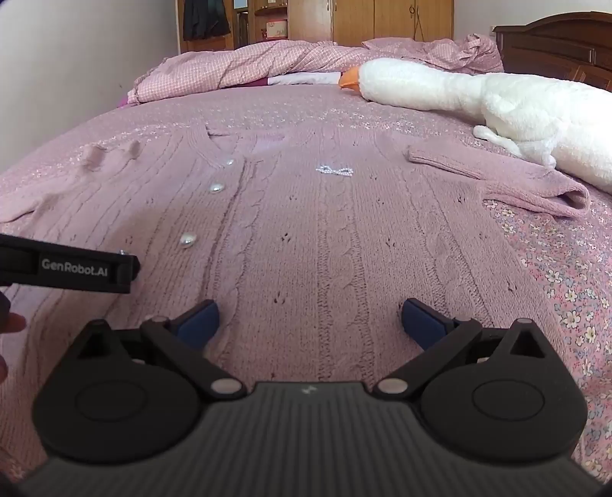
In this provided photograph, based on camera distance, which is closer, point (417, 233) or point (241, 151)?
point (417, 233)

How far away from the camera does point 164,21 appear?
2.264 meters

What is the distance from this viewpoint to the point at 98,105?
173.0 centimetres

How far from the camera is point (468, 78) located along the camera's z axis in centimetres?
44.5

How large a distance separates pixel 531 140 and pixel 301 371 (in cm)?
46.9

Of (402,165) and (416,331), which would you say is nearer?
(416,331)

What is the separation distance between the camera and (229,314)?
142 mm

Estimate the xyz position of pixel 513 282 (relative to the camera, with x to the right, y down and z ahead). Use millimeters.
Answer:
(130, 28, 147)

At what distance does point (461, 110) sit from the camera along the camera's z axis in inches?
19.12

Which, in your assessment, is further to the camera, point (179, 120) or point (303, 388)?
point (179, 120)

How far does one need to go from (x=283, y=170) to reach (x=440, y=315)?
0.218 m

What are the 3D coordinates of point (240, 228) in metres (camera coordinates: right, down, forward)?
(-0.051, -0.007, 0.201)

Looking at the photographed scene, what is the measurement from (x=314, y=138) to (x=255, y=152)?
0.086 metres

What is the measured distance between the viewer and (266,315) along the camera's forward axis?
142 millimetres

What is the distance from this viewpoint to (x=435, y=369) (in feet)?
0.199

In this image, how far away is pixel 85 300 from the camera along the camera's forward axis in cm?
14.2

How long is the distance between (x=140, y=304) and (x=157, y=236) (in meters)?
0.068

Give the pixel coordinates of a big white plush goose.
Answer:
[497,103]

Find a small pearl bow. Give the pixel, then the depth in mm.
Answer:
(339, 172), 274 mm

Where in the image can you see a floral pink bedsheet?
(574, 275)
